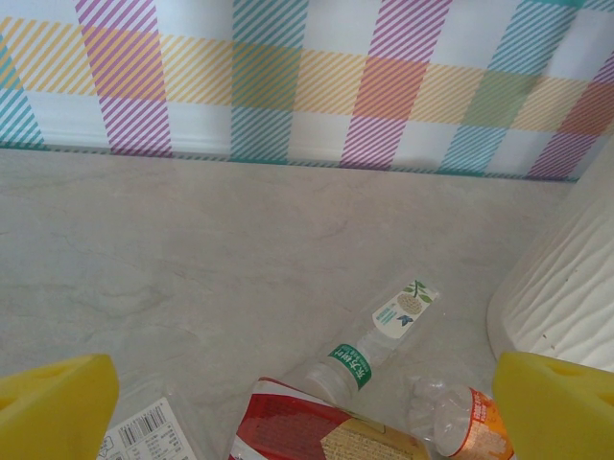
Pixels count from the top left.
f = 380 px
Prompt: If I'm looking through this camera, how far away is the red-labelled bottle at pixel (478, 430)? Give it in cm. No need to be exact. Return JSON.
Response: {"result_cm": 29}

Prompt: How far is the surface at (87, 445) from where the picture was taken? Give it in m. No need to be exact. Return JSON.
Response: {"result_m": 0.08}

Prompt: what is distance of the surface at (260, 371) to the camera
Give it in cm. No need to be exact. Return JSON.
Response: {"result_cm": 35}

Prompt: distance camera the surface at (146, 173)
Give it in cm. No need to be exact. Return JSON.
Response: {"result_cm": 52}

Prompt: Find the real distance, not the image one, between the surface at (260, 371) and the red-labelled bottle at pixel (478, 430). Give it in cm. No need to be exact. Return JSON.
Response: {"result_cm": 19}

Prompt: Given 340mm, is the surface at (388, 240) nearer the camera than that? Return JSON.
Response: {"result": false}

